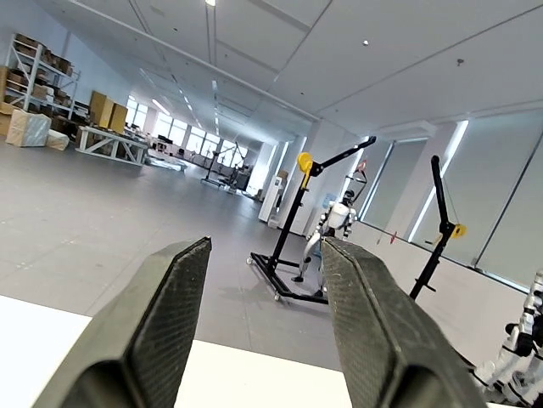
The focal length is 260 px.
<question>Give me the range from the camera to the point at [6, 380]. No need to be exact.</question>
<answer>Roughly 0.27 m from the viewpoint.</answer>
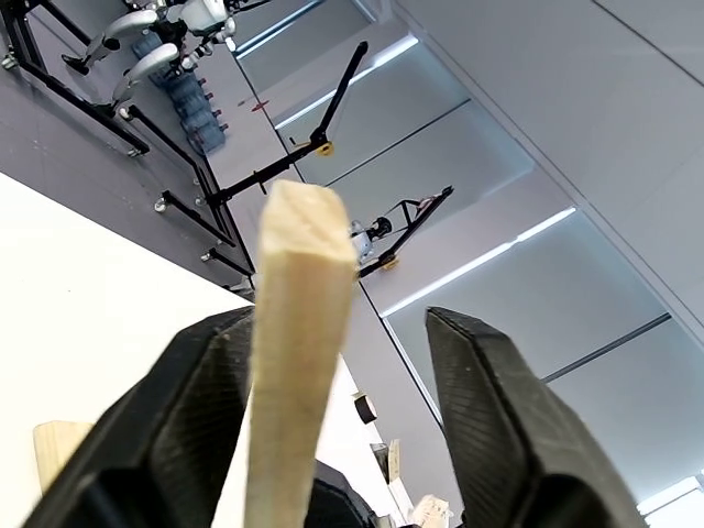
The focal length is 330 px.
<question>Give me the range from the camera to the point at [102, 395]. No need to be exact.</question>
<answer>Roughly 0.33 m from the viewpoint.</answer>
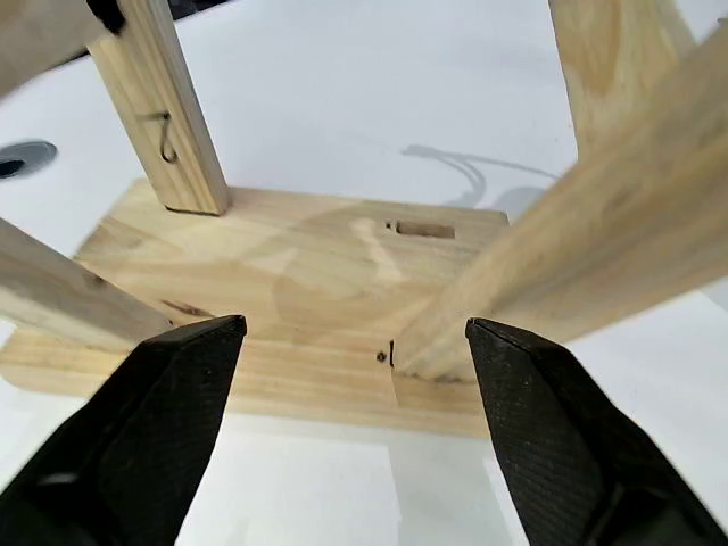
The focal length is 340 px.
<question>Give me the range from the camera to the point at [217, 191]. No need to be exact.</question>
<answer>Roughly 0.23 m from the viewpoint.</answer>
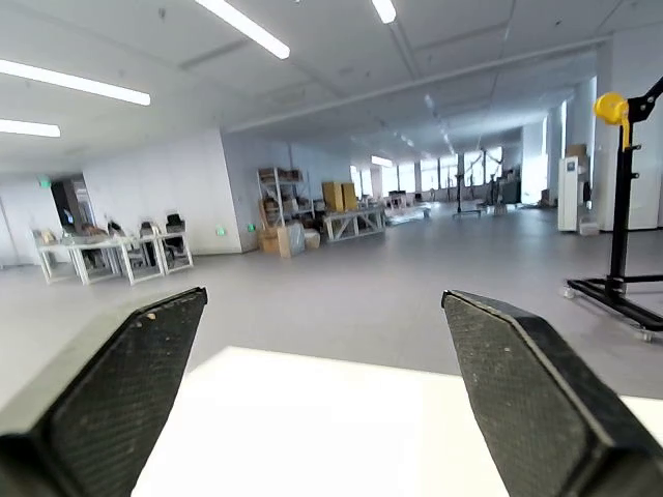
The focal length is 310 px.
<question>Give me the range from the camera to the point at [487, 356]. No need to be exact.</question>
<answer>Roughly 0.08 m from the viewpoint.</answer>
